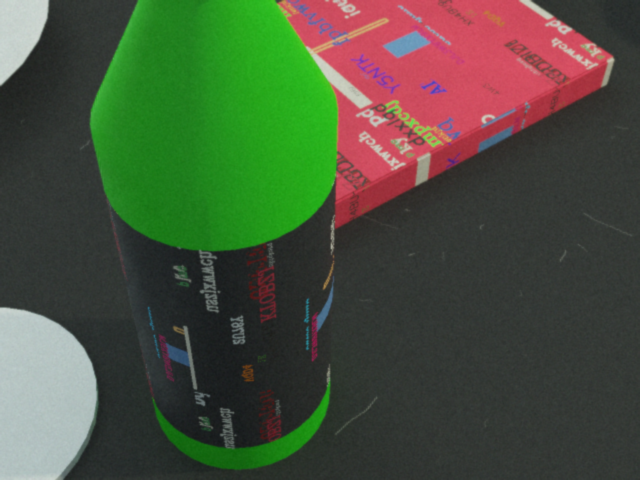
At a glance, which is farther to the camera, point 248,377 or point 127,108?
point 248,377

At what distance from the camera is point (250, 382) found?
290 mm

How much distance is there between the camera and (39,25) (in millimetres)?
462

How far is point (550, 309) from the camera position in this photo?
379mm

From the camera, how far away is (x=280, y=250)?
250 millimetres

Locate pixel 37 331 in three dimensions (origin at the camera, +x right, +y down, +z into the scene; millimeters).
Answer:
(-110, 36, 364)

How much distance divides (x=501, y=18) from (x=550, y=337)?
0.190 m

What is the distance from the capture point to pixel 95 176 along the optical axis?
0.427m

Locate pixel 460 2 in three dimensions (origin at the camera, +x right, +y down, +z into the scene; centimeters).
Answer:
(7.4, -12.5, 49.2)

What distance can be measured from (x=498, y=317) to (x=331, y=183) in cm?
14.5

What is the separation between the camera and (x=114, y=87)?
0.760 ft

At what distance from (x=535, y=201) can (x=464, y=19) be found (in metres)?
0.117

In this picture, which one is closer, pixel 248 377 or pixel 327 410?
pixel 248 377

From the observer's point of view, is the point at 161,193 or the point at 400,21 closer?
the point at 161,193

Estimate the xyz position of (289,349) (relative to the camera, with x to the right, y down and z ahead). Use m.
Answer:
(-0.009, 0.033, 0.286)

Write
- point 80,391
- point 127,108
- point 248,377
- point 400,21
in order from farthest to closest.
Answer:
point 400,21 → point 80,391 → point 248,377 → point 127,108

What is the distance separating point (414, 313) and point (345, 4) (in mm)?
192

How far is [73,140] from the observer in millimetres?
443

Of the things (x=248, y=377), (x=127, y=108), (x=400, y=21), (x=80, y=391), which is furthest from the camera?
(x=400, y=21)

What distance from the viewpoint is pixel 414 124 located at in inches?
16.84

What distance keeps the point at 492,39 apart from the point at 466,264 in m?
0.137

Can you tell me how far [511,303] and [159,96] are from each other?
0.206 m

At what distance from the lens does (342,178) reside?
0.404m
